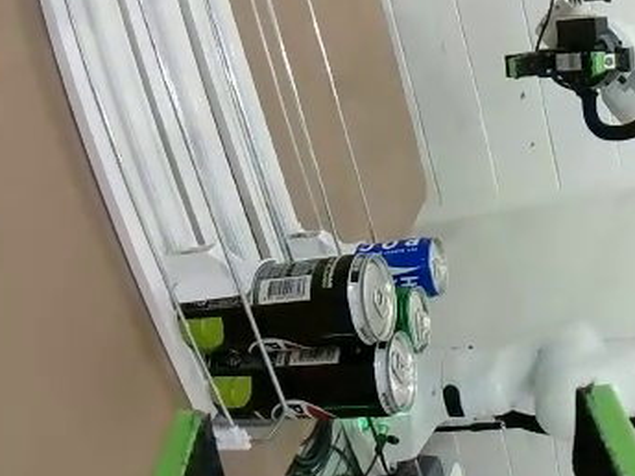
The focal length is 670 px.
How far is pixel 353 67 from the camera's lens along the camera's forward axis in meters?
0.820

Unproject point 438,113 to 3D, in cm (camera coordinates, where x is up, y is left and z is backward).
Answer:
(38.6, -37.1, -202.4)

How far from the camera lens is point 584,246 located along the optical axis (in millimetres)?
2011

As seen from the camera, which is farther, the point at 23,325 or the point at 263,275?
the point at 263,275

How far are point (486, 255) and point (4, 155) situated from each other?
1.958 metres

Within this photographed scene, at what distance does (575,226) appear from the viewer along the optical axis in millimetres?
1995

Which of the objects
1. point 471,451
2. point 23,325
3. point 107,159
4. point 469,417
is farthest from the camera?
point 471,451

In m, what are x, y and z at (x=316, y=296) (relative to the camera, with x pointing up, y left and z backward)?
(-0.034, 0.001, -0.386)

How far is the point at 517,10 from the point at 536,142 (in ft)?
1.348

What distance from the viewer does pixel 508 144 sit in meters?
1.978

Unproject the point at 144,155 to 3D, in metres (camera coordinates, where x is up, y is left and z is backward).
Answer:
(0.053, 0.114, -0.429)

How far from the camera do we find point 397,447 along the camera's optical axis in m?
1.050

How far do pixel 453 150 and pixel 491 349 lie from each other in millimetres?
1162

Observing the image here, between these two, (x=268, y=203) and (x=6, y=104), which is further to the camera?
(x=268, y=203)

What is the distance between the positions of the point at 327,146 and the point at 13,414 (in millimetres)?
477

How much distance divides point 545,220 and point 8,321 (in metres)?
1.918

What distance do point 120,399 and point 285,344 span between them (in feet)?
0.355

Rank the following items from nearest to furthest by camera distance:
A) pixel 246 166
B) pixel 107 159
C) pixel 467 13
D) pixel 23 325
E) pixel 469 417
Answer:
pixel 23 325 < pixel 107 159 < pixel 246 166 < pixel 469 417 < pixel 467 13

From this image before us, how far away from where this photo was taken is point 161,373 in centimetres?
43.3

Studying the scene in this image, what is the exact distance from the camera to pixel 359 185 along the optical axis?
790 millimetres

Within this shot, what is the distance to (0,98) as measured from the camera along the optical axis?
1.086 ft

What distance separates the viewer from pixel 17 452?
0.314 meters

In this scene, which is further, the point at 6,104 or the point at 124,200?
the point at 124,200
